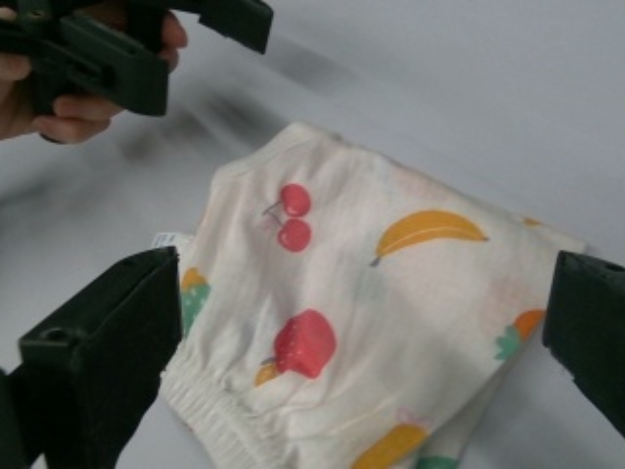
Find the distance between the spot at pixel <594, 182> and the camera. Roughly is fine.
17 cm

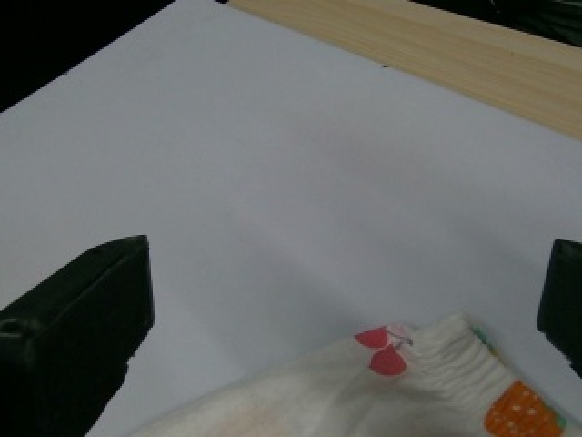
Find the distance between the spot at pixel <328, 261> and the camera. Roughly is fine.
17 cm

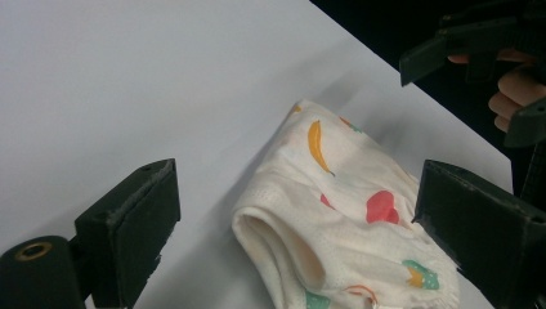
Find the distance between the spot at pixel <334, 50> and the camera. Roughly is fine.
35 cm

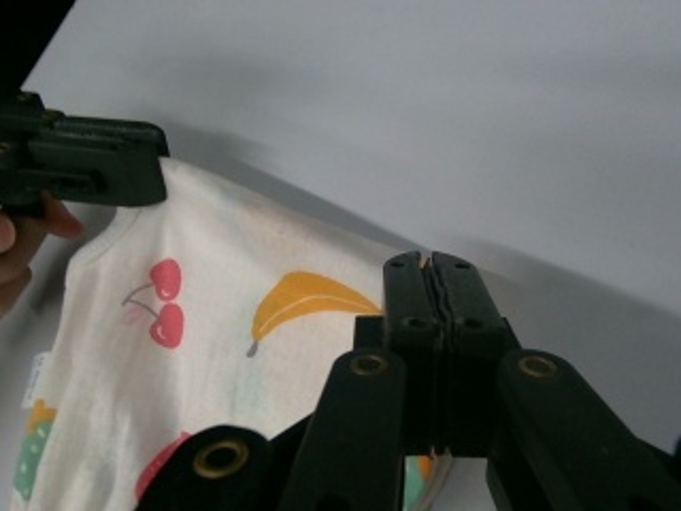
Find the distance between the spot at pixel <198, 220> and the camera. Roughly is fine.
18 cm

